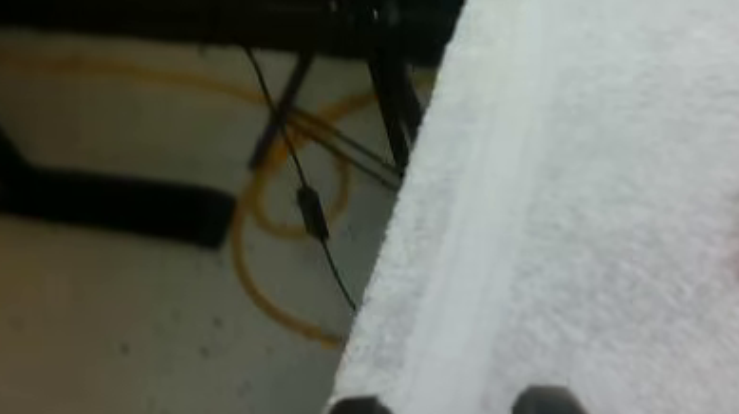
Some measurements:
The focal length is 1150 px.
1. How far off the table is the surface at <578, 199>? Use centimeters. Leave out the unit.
0.0
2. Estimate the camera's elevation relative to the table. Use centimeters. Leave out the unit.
38.6
